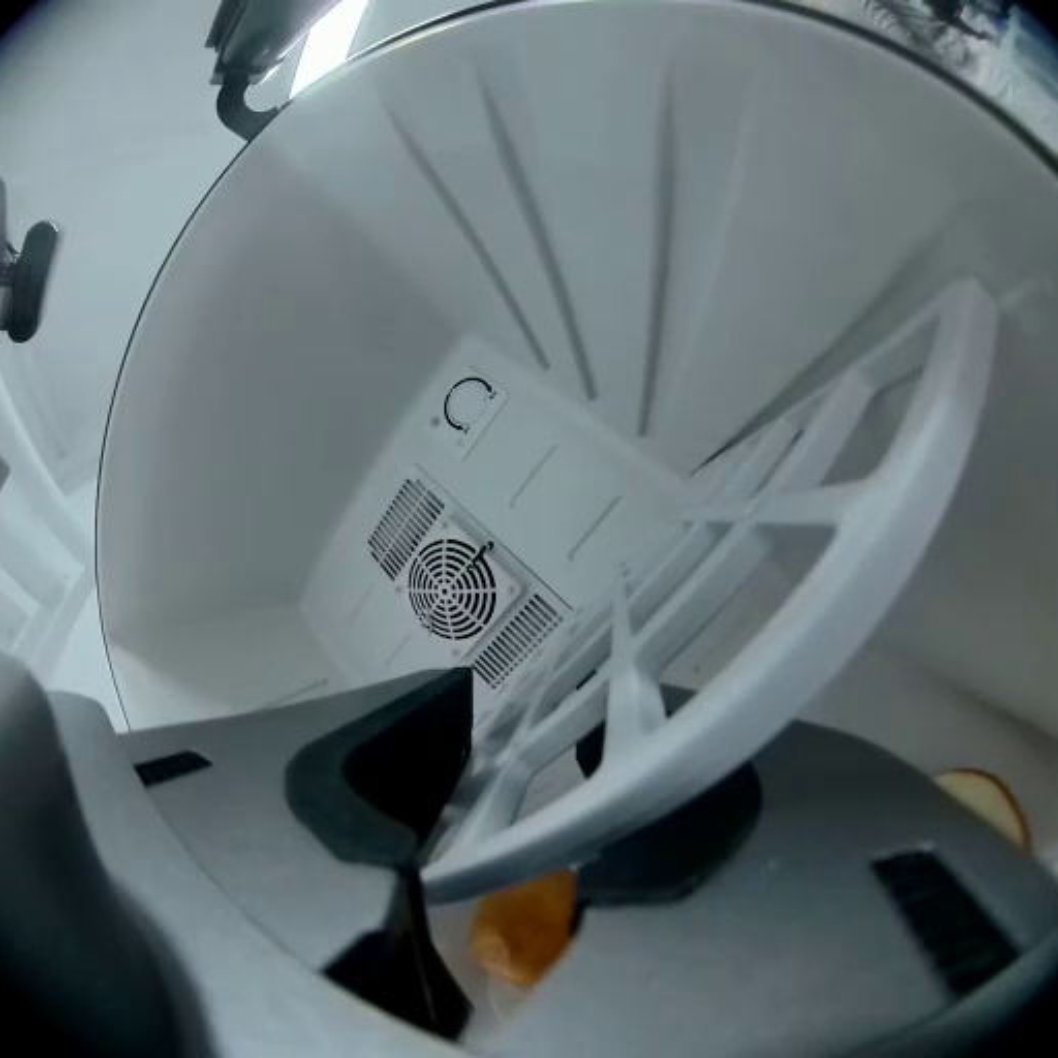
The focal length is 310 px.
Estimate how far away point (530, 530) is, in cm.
22.4
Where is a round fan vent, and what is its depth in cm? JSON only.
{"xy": [449, 583], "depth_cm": 22.9}
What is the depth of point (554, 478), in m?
0.218
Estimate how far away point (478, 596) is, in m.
0.228
